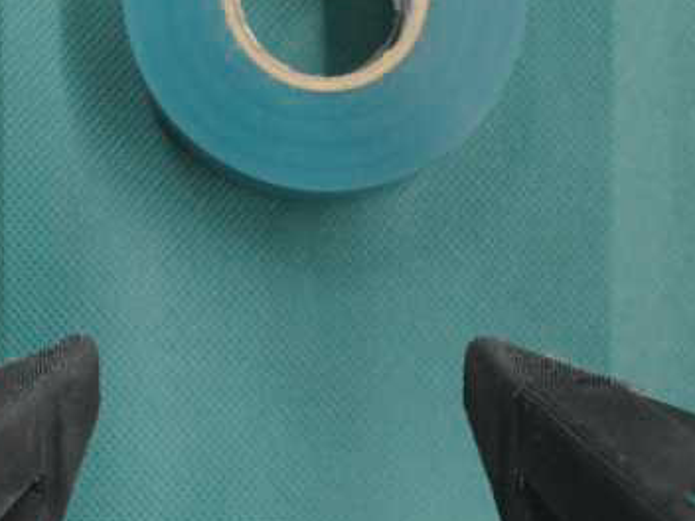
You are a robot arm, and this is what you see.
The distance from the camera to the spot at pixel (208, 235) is 23.7cm.
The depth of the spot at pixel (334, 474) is 23.6cm.
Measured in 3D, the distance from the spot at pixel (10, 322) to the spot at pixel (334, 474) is 6.7cm.
